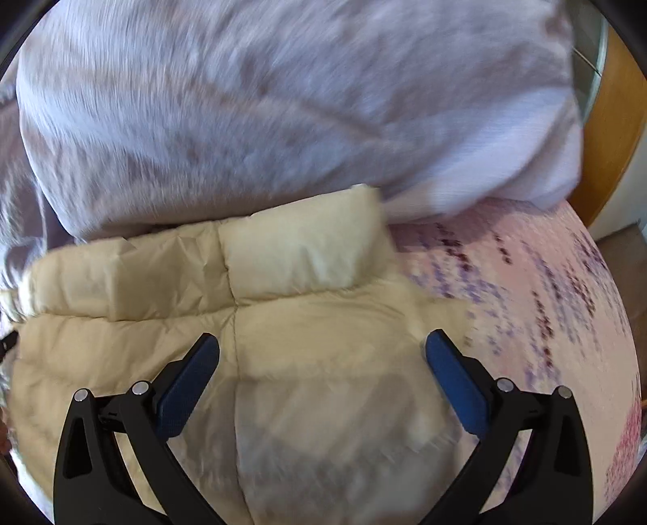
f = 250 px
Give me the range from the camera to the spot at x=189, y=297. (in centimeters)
The camera is 13.0 cm from the spot at x=189, y=297.
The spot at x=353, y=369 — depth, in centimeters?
It's 10.5 cm away.
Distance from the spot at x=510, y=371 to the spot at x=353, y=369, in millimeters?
Estimated: 131 mm.
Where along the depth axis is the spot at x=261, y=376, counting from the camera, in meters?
It's roughly 0.107 m from the lens.
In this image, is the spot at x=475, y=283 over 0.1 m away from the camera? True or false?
true
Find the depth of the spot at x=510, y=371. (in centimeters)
Looks like 13.2 cm.
